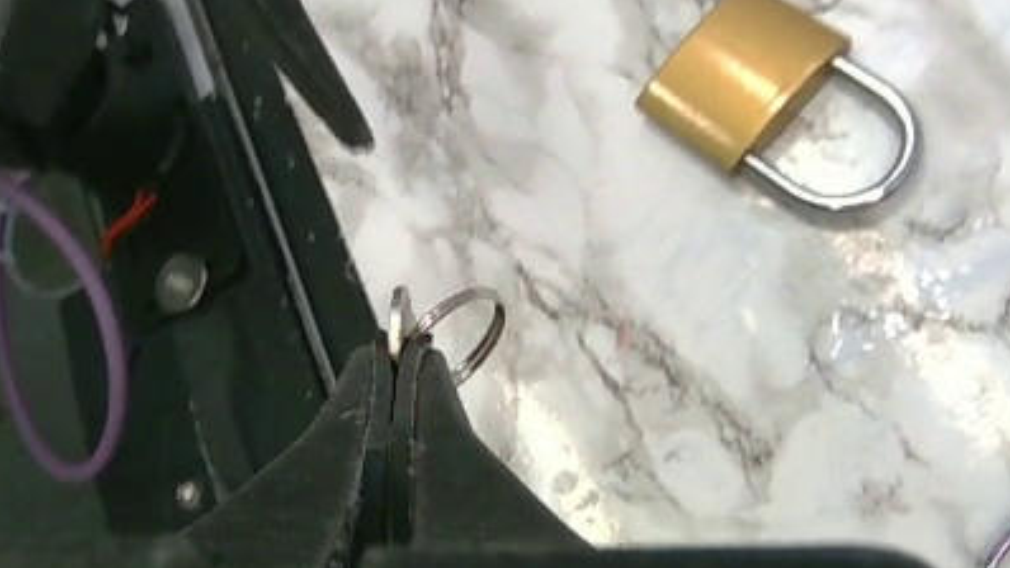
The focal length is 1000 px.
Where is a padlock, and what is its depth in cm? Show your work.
Location: (754, 59)
Endpoints: (750, 169), (840, 34)
Apparent size = √((840 - 750)² + (169 - 34)²) = 162 px
Real size ≈ 5.9 cm
Distance from the camera = focal length × real size / apparent size = 1000 × 5.9 / 162 = 36.4 cm
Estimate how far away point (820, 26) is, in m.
0.370
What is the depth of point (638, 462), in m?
0.364
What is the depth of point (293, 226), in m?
0.475
